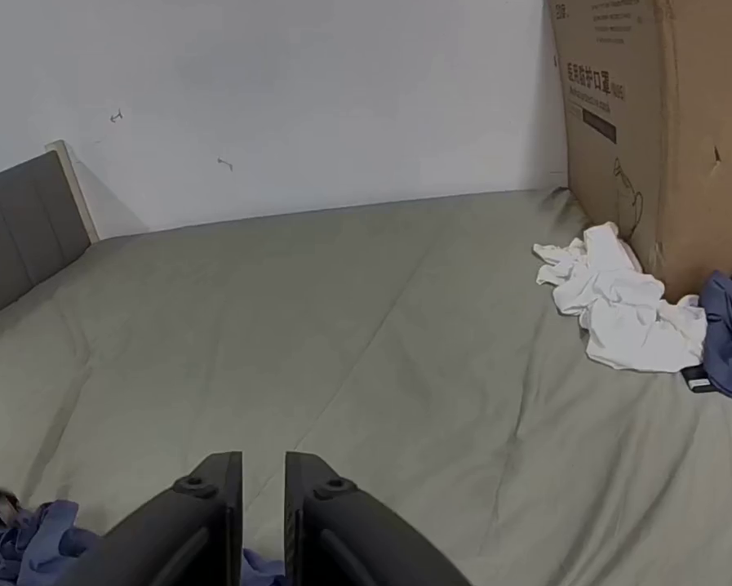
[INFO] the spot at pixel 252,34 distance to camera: 1.050m
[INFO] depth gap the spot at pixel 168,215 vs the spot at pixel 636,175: 0.747m
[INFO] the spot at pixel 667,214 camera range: 0.532m
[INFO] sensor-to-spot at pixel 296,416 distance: 0.533m
